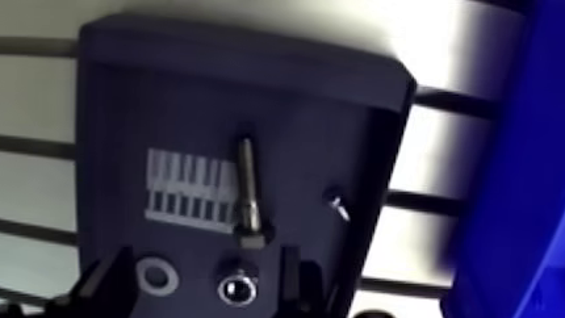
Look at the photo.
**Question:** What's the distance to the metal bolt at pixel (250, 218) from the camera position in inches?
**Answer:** About 8.4 inches.

